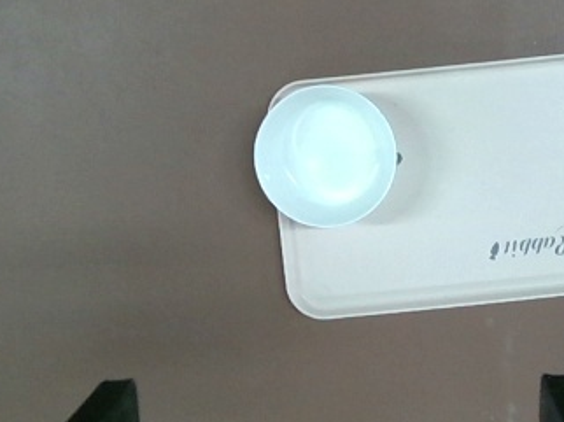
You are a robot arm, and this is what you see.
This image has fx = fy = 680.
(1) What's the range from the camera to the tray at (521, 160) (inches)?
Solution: 24.5 inches
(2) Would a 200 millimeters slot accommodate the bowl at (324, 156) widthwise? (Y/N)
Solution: Y
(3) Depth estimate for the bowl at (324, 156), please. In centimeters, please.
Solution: 60.7 centimeters
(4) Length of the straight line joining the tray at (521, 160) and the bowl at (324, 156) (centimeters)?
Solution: 17.9 centimeters
